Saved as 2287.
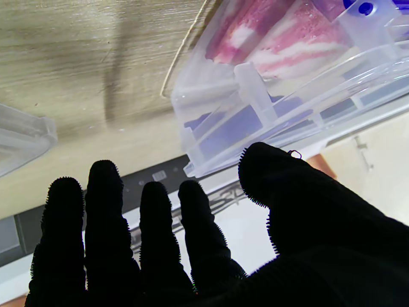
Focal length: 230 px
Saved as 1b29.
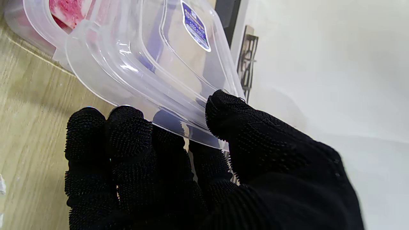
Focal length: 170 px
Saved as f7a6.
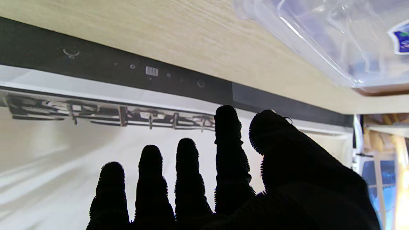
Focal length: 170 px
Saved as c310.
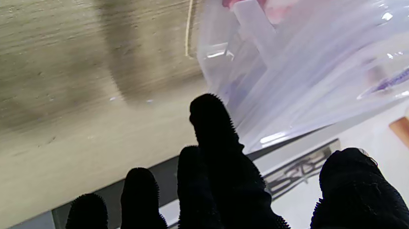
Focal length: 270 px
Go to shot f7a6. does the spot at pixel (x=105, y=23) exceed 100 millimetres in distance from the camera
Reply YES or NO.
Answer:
YES
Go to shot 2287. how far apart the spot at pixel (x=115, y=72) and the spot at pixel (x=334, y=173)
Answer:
654 millimetres
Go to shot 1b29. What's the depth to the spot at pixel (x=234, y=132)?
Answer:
77 millimetres
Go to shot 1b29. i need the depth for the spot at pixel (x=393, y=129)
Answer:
318 millimetres
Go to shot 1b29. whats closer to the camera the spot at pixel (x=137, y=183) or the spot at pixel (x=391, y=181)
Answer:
the spot at pixel (x=137, y=183)
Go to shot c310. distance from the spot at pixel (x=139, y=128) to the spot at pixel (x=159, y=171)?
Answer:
201 millimetres
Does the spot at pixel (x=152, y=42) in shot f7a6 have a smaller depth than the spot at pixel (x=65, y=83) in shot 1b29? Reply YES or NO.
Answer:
NO
